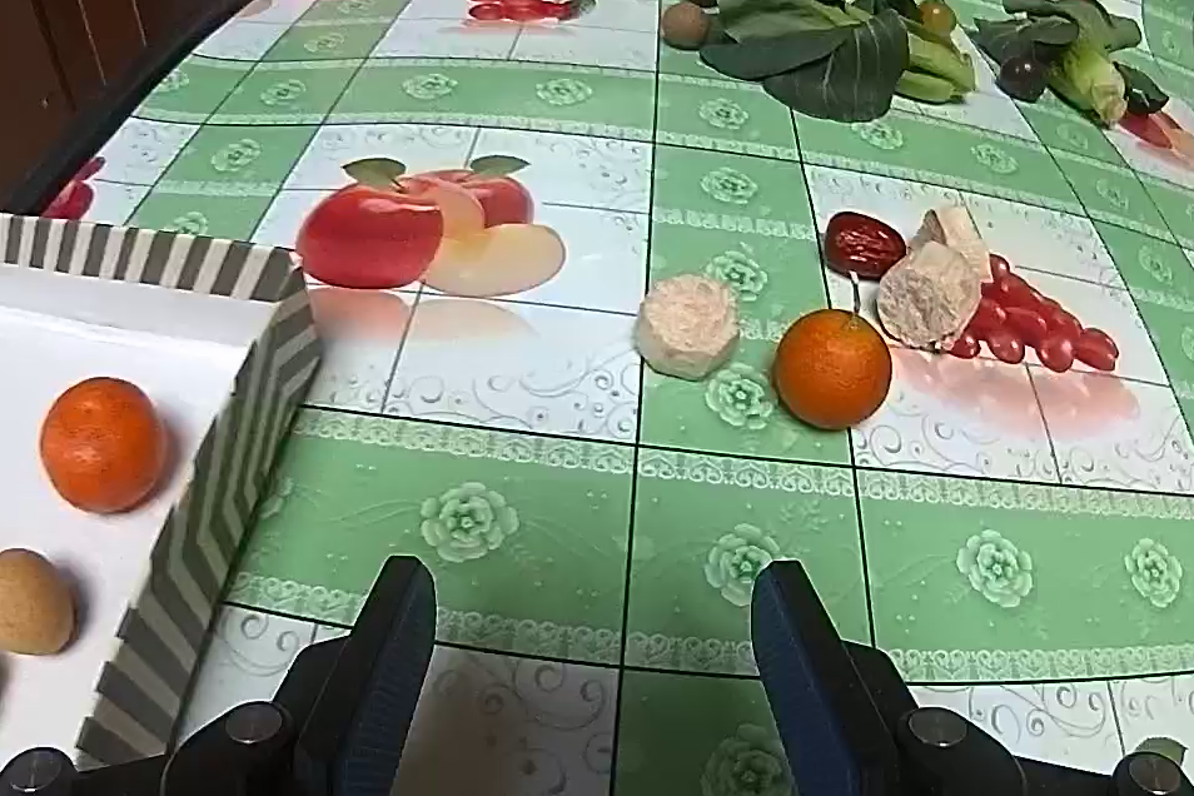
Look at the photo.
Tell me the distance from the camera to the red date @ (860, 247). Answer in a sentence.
The camera is separated from the red date @ (860, 247) by 23.3 centimeters.
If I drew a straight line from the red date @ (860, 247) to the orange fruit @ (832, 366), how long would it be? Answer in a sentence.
The actual distance between the red date @ (860, 247) and the orange fruit @ (832, 366) is close to 6.7 centimeters.
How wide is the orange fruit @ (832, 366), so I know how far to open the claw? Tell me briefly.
The orange fruit @ (832, 366) has a width of 3.1 centimeters.
